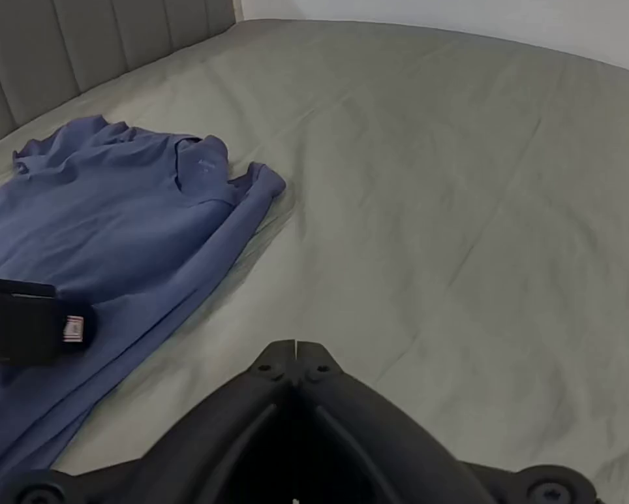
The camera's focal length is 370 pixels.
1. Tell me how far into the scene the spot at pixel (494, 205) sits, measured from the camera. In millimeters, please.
The depth is 330 mm.
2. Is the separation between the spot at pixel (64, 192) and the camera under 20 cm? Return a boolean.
false
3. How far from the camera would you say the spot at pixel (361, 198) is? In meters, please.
Estimated at 0.347 m.
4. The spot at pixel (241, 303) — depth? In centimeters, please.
Roughly 27.1 cm from the viewpoint.
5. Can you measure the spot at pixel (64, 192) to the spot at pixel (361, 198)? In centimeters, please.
It's about 35.0 cm.
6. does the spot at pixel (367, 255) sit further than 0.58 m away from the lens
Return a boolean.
false
